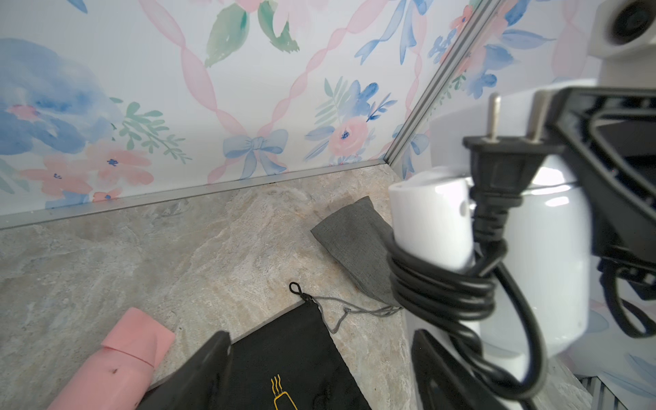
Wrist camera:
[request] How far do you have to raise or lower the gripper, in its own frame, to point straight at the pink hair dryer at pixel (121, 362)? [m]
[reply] down 0.144 metres
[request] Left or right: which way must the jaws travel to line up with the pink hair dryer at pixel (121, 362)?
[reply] left
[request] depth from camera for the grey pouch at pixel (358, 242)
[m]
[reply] roughly 0.446 metres
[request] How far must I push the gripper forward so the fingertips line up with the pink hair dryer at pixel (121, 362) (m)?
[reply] roughly 0.077 metres
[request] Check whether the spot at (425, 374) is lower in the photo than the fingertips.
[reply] yes
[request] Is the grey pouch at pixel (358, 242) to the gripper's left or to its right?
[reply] right
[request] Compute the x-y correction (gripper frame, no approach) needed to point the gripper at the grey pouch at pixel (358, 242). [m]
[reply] right 0.069 metres, down 0.167 metres
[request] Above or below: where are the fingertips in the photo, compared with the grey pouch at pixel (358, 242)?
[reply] below
